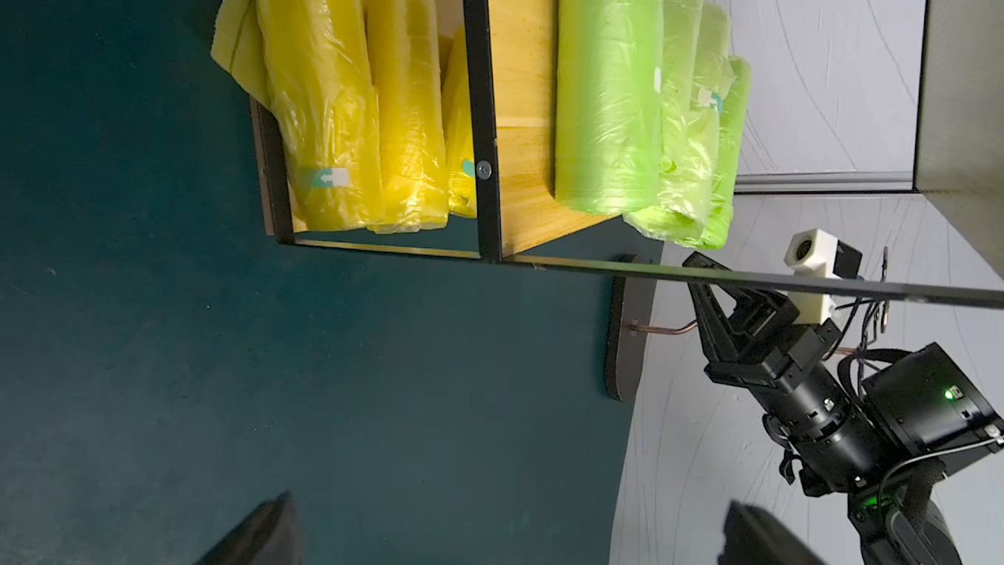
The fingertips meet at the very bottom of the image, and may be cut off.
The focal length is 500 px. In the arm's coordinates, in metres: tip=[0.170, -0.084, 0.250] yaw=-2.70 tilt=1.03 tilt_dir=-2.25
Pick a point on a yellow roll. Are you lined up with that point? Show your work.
Yellow roll: pixel (399, 5)
Spot straight below the gripper: (75, 340)
Error right in the picture ≈ 0.150 m
Error up in the picture ≈ 0.172 m
Picture right, in the arm's axes = (cos(yaw), sin(yaw)) = (cos(-2.70), sin(-2.70)) = (-0.904, -0.427)
Picture up, in the arm's axes = (-sin(yaw), cos(yaw)) = (0.427, -0.904)
Move = error right · picture right + error up · picture up = 0.150 · (-0.904, -0.427) + 0.172 · (0.427, -0.904) = (-0.062, -0.220) m
Goal = tip + move = (0.170, -0.084) + (-0.062, -0.220) = (0.108, -0.304) m
Length of the move = √((-0.062)² + (-0.220)²) = 0.229 m
Lined up (within 0.02 m)? 0.229 ≥ 0.02, so no
